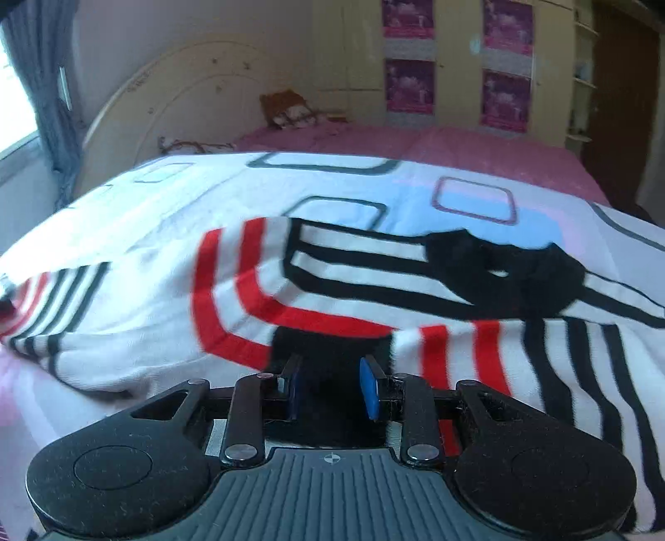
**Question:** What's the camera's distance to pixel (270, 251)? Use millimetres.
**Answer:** 260 mm.

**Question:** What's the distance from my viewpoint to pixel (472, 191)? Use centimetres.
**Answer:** 36.1 cm.

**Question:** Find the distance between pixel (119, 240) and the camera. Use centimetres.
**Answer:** 32.3 cm.

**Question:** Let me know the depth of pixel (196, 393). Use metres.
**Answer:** 0.080 m.

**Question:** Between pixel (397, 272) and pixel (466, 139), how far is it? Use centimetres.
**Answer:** 152.5 cm.

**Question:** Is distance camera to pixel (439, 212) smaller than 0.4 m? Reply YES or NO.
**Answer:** YES.

